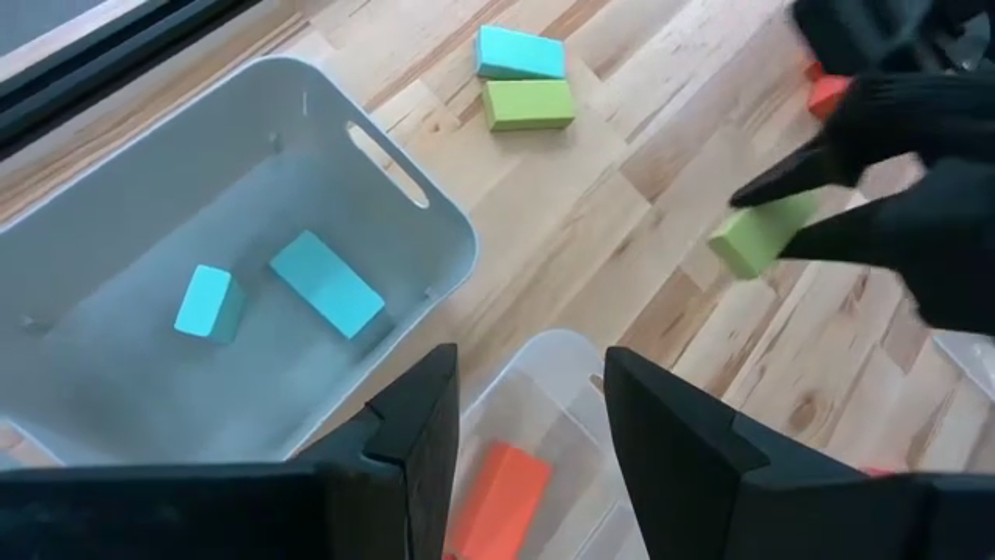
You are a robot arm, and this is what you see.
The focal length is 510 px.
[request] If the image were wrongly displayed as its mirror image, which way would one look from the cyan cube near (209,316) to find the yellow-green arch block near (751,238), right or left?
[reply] left
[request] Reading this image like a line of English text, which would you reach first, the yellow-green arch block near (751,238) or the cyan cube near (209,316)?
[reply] the cyan cube
